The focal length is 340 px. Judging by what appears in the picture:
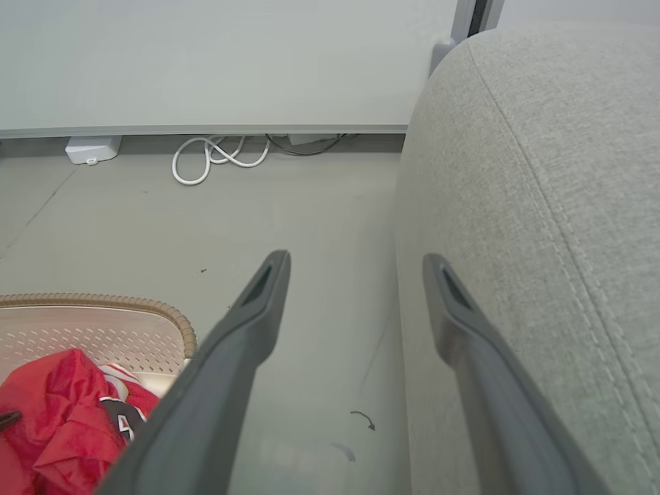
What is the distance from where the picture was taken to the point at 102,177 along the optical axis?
0.70 metres

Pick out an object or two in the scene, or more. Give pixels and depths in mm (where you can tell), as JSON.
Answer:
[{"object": "seat", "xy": [609, 206], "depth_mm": 129}, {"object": "white box", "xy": [92, 148], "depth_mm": 715}, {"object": "basket", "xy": [93, 302], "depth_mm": 333}, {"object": "coiled white cable", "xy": [216, 154]}]

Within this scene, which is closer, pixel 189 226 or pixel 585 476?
pixel 585 476

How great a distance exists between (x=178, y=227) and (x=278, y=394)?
34.6cm

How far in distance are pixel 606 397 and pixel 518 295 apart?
0.05m

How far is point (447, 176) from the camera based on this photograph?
0.743 feet

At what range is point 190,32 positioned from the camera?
541 millimetres

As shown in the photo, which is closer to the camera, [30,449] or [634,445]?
[634,445]

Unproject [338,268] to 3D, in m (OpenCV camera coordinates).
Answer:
(0.013, 0.033, 0.534)

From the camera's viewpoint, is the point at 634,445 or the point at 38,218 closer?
the point at 634,445

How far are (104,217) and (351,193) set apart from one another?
0.44 m

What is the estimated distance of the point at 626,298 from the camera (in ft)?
0.35

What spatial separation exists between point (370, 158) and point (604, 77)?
54.4 cm

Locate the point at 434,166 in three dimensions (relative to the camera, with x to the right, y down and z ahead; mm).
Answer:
(80, -63, 252)

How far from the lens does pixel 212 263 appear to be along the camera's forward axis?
54.9 centimetres

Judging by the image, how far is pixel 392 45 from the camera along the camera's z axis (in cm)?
54.2

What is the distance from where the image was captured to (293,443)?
0.38m

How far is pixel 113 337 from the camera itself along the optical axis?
0.36m
